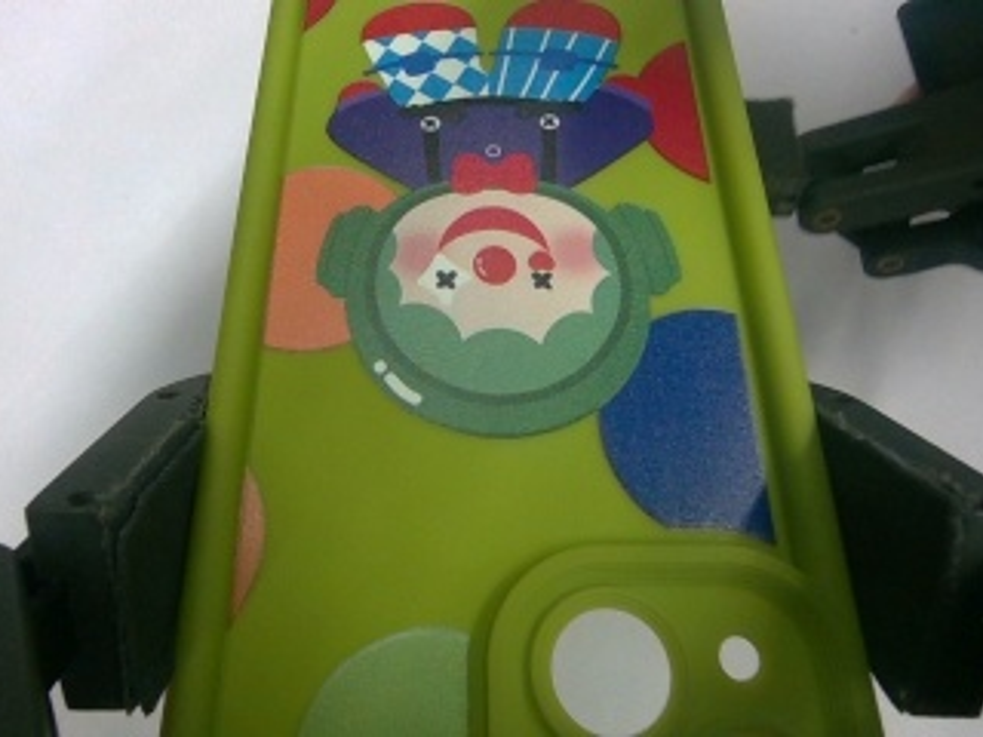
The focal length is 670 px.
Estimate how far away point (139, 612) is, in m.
0.063
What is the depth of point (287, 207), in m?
0.087
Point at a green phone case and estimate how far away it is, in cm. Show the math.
Pixel: (517, 551)
Edges: (216, 368), (800, 368)
Size in the image = 800 - 216 = 584 px
Actual size ≈ 6.7 cm
Depth = focal length · actual size / size in the image = 670 · 6.7 / 584 = 7.7 cm
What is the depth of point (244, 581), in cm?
7.1
